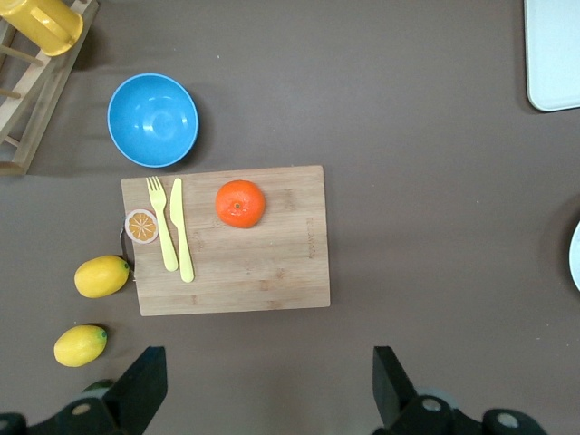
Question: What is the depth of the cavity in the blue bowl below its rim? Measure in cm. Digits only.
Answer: 4.2

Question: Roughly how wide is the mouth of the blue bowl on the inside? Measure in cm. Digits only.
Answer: 12.4

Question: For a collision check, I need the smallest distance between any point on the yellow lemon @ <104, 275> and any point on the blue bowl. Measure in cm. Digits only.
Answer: 16.0

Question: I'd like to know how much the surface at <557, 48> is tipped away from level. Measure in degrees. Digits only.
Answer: 0

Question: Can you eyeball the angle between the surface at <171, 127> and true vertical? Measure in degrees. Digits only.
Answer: 85

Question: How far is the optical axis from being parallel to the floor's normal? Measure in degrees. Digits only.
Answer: 9

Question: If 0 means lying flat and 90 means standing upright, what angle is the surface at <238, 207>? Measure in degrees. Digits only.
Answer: 4

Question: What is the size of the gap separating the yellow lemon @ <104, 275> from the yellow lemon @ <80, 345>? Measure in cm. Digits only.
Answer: 6.2

